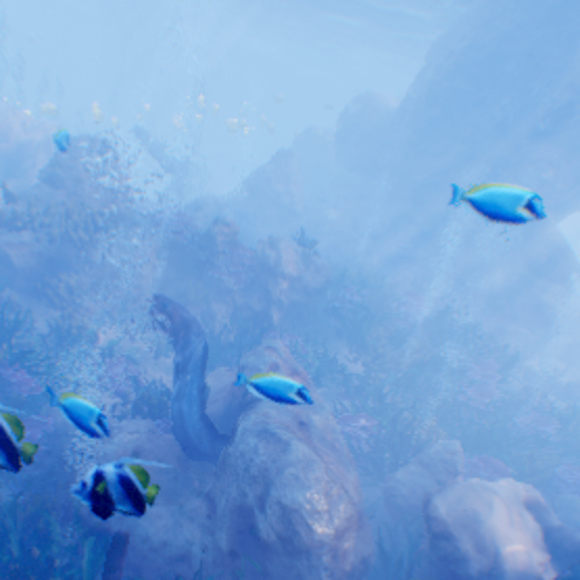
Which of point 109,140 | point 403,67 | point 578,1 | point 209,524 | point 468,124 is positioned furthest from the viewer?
point 403,67

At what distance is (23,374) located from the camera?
13.0 meters

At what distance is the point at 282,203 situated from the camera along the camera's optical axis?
31.3 metres

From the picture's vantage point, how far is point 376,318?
19566 millimetres

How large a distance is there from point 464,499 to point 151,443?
5.20 m

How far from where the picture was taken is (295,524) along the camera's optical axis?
8.87 meters

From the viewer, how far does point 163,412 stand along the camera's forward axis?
12.7m

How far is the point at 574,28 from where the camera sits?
86.7ft

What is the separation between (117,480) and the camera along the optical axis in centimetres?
389

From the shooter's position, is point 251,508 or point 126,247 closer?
point 251,508

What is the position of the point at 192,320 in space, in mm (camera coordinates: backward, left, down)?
(-12034, 1778, 620)

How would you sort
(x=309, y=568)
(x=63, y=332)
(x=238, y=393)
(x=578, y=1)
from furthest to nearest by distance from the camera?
(x=578, y=1)
(x=63, y=332)
(x=238, y=393)
(x=309, y=568)

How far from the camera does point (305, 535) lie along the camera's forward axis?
8857 mm

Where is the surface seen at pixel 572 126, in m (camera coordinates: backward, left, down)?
(-26.19, -9.76, -5.33)

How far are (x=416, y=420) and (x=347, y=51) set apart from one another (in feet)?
161

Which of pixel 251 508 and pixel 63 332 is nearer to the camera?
pixel 251 508

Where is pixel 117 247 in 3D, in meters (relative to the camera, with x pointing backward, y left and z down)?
(-17.28, 4.45, -0.96)

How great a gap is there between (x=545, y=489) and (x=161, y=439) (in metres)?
9.92

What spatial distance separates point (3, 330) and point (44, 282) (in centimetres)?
262

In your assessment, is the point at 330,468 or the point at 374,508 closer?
the point at 330,468

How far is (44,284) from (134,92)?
1968 inches

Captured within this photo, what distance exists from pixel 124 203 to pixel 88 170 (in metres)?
1.60

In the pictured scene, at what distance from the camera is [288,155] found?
31713 millimetres
